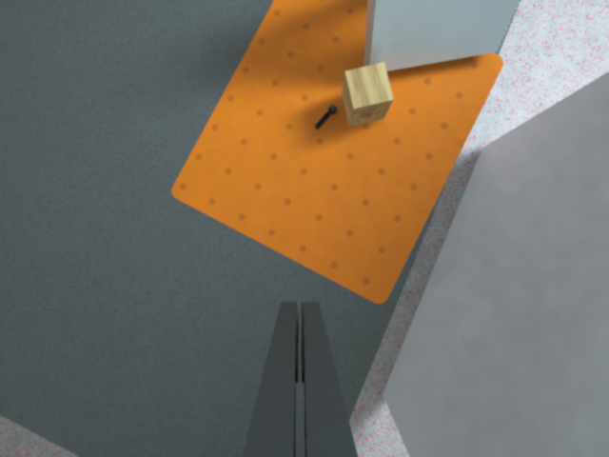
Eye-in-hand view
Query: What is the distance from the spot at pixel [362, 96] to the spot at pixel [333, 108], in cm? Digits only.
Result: 5.2
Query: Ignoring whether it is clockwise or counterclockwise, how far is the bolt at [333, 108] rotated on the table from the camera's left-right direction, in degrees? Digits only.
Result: 48
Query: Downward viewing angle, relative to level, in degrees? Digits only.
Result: 85
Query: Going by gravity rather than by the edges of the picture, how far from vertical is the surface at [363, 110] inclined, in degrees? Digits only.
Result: 1
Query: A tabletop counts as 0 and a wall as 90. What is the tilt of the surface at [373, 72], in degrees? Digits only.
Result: 0
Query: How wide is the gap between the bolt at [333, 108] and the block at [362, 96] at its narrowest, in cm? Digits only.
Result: 1.2
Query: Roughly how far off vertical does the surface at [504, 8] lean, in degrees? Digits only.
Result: 28
